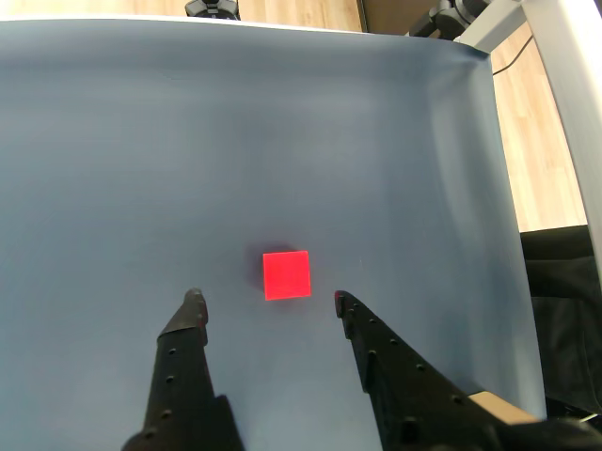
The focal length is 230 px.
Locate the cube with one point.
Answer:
(287, 274)

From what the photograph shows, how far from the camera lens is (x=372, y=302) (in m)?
0.205

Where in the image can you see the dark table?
(113, 140)

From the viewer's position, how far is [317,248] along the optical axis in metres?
0.204
